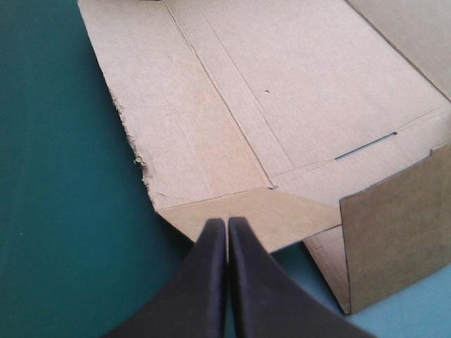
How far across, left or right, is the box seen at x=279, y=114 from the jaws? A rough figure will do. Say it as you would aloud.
right: five centimetres
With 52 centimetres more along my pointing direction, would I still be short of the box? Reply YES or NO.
NO
